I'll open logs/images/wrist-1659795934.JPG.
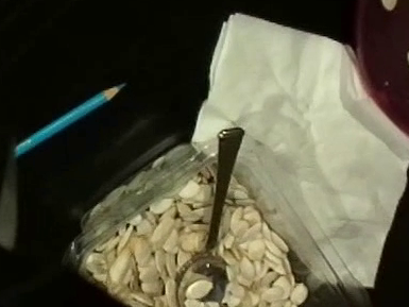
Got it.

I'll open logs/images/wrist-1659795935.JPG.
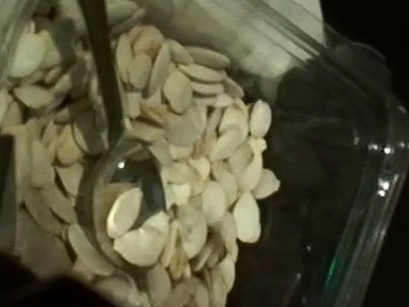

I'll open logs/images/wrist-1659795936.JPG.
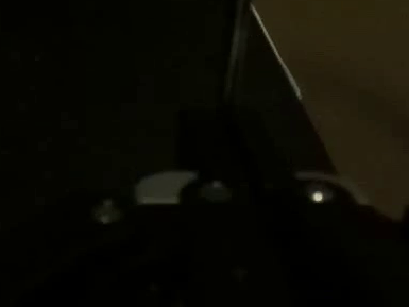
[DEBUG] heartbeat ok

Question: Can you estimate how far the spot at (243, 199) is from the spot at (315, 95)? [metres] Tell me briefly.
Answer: It's about 0.387m.

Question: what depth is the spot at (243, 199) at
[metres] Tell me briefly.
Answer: Depth: 0.134m.

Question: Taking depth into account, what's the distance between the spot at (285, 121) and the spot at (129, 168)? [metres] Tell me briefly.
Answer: They're about 0.149m apart.

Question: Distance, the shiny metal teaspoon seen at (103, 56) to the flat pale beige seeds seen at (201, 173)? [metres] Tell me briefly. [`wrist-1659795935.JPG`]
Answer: They're about 0.093m apart.

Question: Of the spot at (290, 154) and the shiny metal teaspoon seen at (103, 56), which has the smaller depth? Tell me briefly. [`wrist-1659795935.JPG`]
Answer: Pretty sure it's the shiny metal teaspoon seen at (103, 56).

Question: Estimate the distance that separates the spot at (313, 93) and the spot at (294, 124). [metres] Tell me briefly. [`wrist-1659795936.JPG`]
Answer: About 0.030m.

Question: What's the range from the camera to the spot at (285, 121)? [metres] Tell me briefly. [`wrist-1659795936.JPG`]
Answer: Estimated at 0.494m.

